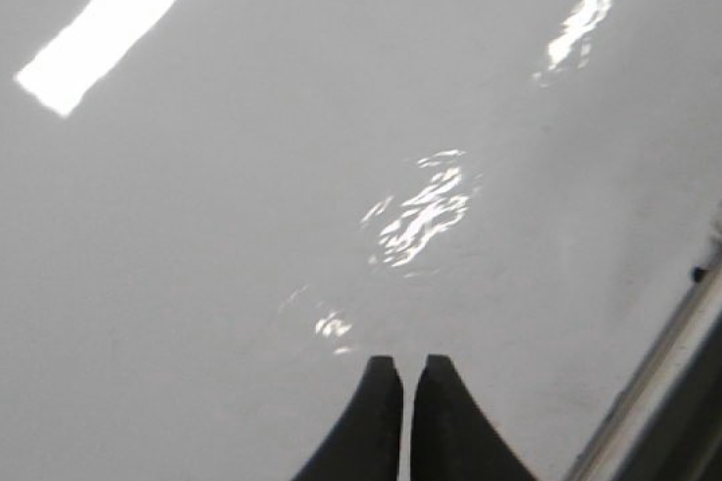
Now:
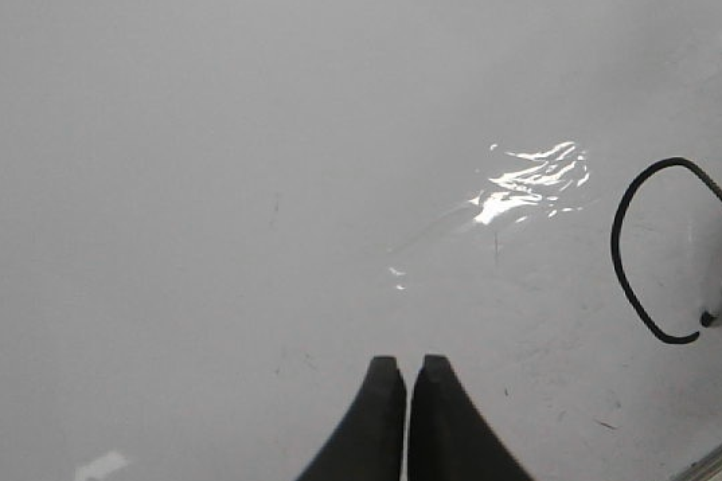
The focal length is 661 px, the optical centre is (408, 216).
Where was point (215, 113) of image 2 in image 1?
[32, 269]
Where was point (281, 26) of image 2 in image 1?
[78, 166]
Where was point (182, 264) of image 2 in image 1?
[35, 429]
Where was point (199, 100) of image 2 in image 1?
[12, 260]
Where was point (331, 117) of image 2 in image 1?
[152, 239]
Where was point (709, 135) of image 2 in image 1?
[503, 157]
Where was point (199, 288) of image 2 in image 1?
[59, 448]
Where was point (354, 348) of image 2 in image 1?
[234, 456]
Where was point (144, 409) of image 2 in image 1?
out of view
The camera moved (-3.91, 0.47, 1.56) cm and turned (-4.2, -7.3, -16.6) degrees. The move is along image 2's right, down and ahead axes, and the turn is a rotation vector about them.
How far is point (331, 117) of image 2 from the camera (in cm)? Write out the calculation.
Match in image 1: (152, 239)
Lens distortion: small
Without the rotation = (152, 239) rotated by (4.2, 7.3, 16.6) degrees = (254, 132)
Parallax in x = 254 - 331 = -77 px
Pixels from centre = 254 - 408 = -154 px
Depth = (focal length * move right - pixels from centre * move ahead) / parallax = (661 * (-3.91) - (-154) * 1.56) / (-77) = (-2584.51 - (-240.24)) / (-77) = -2344.27 / (-77) = 30.4 cm
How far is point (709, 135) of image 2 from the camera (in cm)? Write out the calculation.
Match in image 1: (503, 157)
Lens distortion: small
Without the rotation = (503, 157) rotated by (4.2, 7.3, 16.6) degrees = (612, 149)
Parallax in x = 612 - 709 = -97 px
Pixels from centre = 612 - 408 = 204 px
Depth = (focal length * move right - pixels from centre * move ahead) / parallax = (661 * (-3.91) - 204 * 1.56) / (-97) = (-2584.51 - 318.24) / (-97) = -2902.75 / (-97) = 29.9 cm
